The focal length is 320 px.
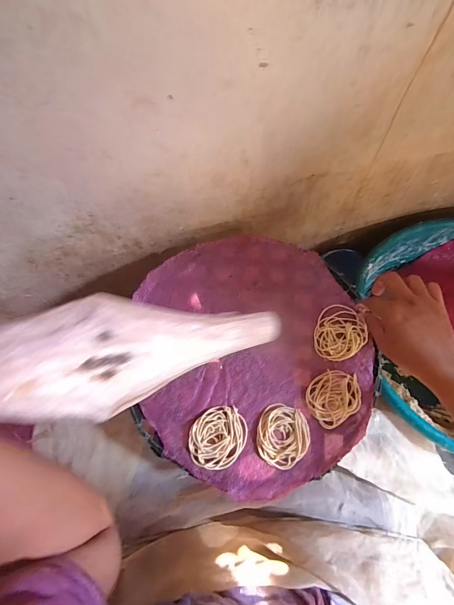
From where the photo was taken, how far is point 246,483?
401 mm

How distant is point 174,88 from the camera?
334mm

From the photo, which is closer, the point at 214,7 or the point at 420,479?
the point at 214,7

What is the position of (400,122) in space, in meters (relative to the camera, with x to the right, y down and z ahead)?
(0.238, -0.247, 0.445)

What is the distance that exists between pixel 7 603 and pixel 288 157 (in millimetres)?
523

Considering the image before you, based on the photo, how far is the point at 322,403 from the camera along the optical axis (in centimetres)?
43.3

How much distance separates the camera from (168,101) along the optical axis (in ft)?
1.133

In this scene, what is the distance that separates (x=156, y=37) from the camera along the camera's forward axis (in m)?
0.289

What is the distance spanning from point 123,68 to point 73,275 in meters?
0.375

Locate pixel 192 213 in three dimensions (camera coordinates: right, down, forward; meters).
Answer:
(-0.053, -0.140, 0.507)

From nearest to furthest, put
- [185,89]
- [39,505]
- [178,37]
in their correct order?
[39,505] < [178,37] < [185,89]

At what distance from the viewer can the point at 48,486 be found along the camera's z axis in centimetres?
26.3

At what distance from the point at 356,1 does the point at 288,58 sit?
7.1cm

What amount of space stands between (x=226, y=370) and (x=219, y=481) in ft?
0.451

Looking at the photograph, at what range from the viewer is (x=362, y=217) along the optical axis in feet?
2.089

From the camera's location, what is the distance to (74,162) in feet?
1.260

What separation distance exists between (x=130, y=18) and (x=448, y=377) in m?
0.458

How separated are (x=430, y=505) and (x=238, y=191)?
0.601m

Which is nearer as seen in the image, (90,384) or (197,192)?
(90,384)

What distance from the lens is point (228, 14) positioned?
28.6 centimetres

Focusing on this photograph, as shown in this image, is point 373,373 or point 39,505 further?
point 373,373

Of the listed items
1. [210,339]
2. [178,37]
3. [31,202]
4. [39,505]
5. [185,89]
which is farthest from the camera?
[31,202]

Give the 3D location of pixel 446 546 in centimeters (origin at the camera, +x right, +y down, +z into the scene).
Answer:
(37.4, 41.8, 55.4)
